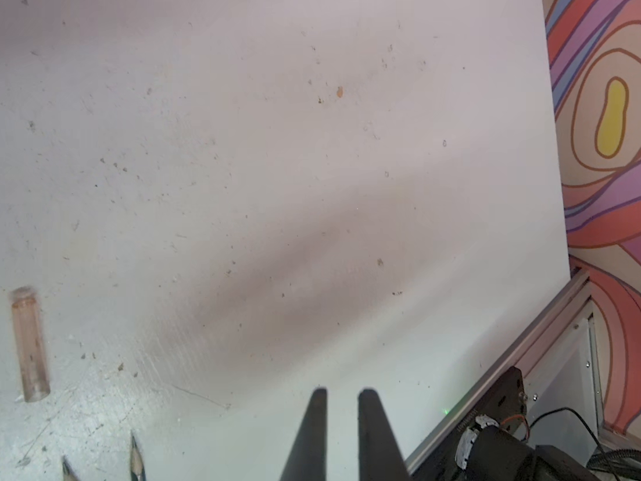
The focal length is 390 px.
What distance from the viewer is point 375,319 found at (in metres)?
0.34

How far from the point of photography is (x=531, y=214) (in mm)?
459

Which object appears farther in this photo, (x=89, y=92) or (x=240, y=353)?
(x=240, y=353)

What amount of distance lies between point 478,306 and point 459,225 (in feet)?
0.31

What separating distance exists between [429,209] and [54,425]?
11.72 inches

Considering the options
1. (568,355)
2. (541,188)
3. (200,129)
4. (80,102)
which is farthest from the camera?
(568,355)

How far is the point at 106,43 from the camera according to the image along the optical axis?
202mm

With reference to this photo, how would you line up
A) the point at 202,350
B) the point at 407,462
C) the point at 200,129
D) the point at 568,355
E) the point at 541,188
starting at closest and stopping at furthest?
the point at 200,129 < the point at 202,350 < the point at 407,462 < the point at 541,188 < the point at 568,355

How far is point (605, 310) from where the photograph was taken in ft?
1.87

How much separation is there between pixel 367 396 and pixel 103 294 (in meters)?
0.18

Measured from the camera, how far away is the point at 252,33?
0.24m

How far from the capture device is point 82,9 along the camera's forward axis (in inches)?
7.63

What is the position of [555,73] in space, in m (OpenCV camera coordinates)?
(0.316, -0.210, 0.485)

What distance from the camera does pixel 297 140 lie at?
0.27 metres

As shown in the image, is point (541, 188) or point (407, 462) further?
point (541, 188)

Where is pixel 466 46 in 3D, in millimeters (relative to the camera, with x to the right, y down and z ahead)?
(142, -176, 353)

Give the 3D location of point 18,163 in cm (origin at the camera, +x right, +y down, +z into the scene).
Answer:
(-14.5, -3.6, 19.3)

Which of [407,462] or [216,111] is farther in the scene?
[407,462]

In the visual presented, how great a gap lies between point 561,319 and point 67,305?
566 millimetres

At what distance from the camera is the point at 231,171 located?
0.819ft

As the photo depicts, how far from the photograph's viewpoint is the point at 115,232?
221mm

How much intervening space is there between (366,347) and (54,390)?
0.21 meters

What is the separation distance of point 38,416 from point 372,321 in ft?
0.73
